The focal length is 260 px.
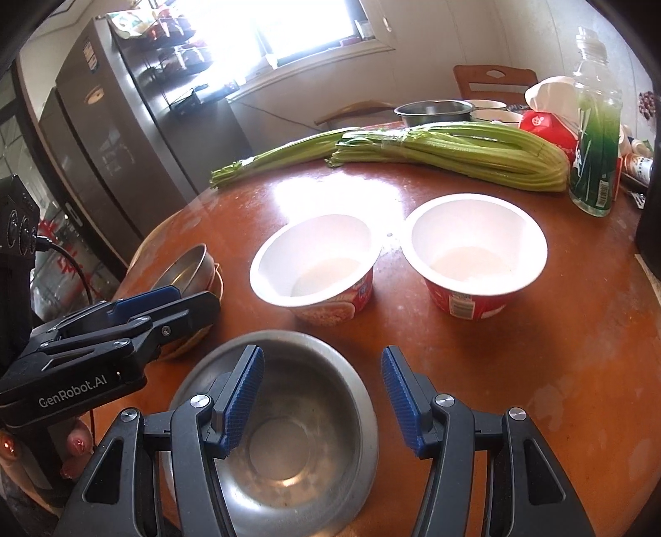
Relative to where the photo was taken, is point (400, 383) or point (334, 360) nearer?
point (400, 383)

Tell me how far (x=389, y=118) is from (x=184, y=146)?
0.96m

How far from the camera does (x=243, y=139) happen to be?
1268 millimetres

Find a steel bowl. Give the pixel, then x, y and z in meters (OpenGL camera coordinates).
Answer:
(284,436), at (-0.031, -0.114, -0.146)

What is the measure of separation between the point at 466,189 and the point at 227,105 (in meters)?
1.36

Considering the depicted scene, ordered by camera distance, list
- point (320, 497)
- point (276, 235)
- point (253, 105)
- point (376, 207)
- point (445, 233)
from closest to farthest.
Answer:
point (320, 497) → point (445, 233) → point (276, 235) → point (376, 207) → point (253, 105)

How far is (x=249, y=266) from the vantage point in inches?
12.06

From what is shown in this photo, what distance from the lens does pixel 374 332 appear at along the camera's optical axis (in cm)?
18.9

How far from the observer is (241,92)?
1.11m

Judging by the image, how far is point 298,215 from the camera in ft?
1.17

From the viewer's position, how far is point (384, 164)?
39.9 cm

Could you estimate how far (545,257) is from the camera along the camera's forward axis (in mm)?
120

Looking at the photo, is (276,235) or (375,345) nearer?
(375,345)

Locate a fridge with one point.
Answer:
(101, 144)

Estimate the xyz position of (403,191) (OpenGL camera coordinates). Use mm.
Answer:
(97, 103, -321)

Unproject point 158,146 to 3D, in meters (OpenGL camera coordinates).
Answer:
(-0.649, 0.477, -0.738)

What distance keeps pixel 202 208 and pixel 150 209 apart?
655 millimetres

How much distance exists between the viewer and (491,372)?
0.14 metres

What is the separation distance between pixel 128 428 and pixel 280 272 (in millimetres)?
184
